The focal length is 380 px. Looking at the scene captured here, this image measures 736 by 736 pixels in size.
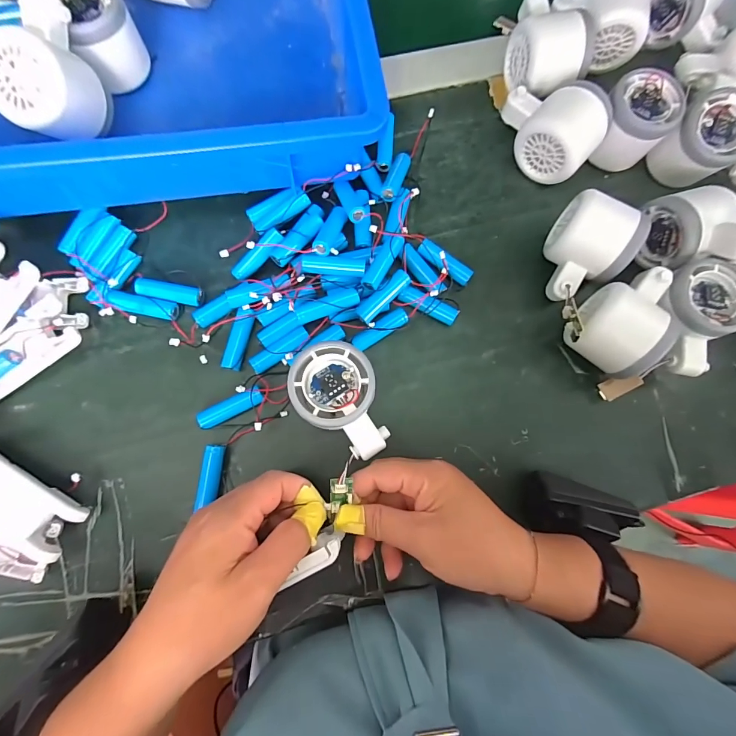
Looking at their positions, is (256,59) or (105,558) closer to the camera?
(105,558)

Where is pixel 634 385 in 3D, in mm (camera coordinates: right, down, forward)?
(214, 14, 302)

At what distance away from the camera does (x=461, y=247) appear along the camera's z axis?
0.332 meters

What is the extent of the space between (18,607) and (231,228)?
0.319 metres

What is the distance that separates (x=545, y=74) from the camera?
31.6cm

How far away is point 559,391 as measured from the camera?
31.4cm

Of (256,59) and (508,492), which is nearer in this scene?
(508,492)

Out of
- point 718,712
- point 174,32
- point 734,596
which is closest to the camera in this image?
point 718,712

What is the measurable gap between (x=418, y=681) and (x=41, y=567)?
254 mm

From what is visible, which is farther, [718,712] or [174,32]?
[174,32]

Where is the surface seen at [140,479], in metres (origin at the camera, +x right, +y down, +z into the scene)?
(-0.173, 0.085, 0.287)

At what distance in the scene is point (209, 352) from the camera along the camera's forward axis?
30.3 centimetres

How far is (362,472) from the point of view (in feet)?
0.845

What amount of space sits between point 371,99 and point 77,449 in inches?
12.93

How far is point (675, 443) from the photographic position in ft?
1.015

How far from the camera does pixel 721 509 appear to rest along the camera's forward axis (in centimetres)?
93.1

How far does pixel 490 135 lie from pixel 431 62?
8.9 centimetres

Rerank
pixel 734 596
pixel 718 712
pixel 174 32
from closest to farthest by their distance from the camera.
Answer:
1. pixel 718 712
2. pixel 734 596
3. pixel 174 32

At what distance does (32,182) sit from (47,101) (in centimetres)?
6.1

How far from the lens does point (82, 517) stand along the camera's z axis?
0.263 metres

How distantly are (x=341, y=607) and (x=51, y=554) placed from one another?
204mm

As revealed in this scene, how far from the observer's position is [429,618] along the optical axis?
0.249 m

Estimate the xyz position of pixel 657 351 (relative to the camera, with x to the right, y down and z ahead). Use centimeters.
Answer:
(20.6, -1.2, 26.8)
